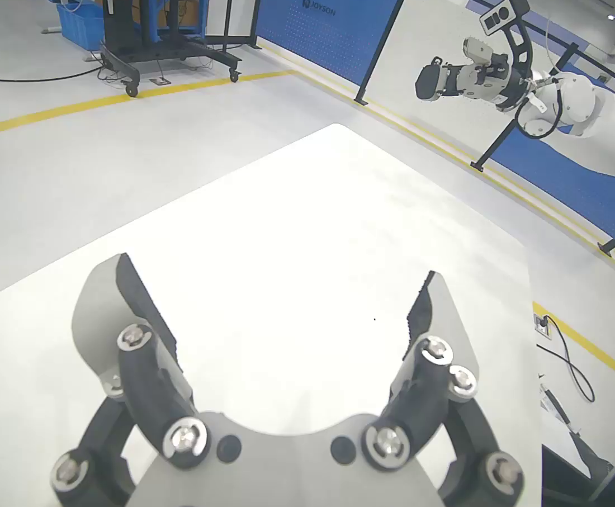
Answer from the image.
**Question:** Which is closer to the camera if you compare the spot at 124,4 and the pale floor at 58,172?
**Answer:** The pale floor at 58,172

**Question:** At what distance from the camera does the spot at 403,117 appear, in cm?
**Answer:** 285.9 cm

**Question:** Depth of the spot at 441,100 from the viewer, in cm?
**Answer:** 261.0 cm

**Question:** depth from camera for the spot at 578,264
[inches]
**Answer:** 84.5 in

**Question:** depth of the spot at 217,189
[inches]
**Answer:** 16.3 in

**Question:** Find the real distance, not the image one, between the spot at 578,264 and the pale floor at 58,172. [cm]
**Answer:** 348.0 cm

